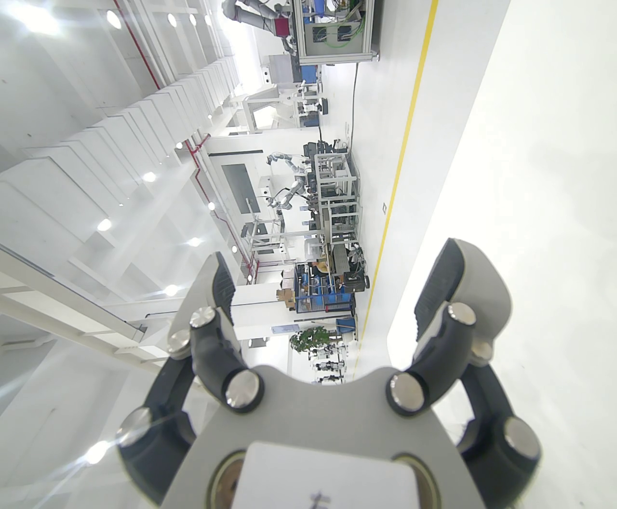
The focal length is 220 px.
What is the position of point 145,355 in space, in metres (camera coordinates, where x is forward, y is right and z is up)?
(4.859, -4.116, -2.672)

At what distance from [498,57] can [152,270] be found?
6354mm

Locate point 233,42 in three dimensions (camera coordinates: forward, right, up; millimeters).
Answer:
(6033, -2645, 5489)

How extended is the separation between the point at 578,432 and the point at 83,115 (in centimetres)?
608.0

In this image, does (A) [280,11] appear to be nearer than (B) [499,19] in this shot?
No

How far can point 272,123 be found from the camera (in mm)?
6746

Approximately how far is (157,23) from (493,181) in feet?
23.33

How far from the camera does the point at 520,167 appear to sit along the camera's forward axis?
231 millimetres

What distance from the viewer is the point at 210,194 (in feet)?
22.58

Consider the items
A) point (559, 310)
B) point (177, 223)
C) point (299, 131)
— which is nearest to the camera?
point (559, 310)

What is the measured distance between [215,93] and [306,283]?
5.58 meters

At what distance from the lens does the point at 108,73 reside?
3.90 meters

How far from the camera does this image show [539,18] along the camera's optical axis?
7.76 inches

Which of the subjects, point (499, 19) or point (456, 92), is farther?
point (456, 92)

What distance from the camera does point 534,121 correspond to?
213 mm

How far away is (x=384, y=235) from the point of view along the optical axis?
295.9cm

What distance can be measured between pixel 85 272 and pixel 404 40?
18.089ft

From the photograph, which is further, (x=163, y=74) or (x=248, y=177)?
(x=248, y=177)

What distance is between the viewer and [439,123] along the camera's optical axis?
148.3 centimetres

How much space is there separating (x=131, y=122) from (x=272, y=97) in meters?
3.77

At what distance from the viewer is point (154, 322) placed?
4.95m

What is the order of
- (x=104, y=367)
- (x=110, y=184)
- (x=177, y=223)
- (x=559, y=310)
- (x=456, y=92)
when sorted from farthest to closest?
1. (x=177, y=223)
2. (x=104, y=367)
3. (x=110, y=184)
4. (x=456, y=92)
5. (x=559, y=310)

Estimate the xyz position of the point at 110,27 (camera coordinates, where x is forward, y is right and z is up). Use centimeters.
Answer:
(378.6, -387.6, 375.5)
